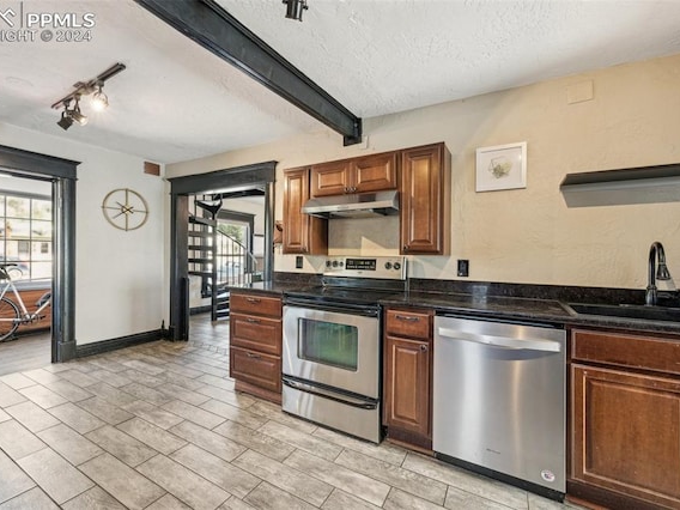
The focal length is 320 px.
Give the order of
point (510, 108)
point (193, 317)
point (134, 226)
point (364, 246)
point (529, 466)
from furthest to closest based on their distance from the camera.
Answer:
point (193, 317)
point (134, 226)
point (364, 246)
point (510, 108)
point (529, 466)

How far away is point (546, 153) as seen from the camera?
2.35 metres

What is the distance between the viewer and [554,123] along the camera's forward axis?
2333 mm

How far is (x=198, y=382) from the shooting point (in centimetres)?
306

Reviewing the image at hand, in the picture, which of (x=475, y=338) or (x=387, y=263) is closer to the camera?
(x=475, y=338)

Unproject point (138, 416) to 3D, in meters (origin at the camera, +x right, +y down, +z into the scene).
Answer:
(-1.55, 1.23, 2.41)

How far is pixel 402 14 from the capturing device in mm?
1711

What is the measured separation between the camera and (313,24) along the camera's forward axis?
1.76 m

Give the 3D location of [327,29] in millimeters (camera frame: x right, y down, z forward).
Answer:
(-74, -1262, 1805)

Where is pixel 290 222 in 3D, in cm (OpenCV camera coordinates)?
(-49, -32, 310)

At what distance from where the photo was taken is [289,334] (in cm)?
254

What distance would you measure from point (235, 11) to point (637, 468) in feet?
9.75

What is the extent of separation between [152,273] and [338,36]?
3.96m

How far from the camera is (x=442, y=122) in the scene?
2.69 metres

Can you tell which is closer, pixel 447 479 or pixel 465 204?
pixel 447 479

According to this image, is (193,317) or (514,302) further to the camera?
(193,317)

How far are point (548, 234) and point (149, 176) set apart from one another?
4.66 meters

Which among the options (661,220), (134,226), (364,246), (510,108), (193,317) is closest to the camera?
(661,220)

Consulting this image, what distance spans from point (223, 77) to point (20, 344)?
4.72 m

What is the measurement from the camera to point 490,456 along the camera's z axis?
6.08ft

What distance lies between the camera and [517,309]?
1.90 meters

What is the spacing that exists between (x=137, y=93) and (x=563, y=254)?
3405 mm

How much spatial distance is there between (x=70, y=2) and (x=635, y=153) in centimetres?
335
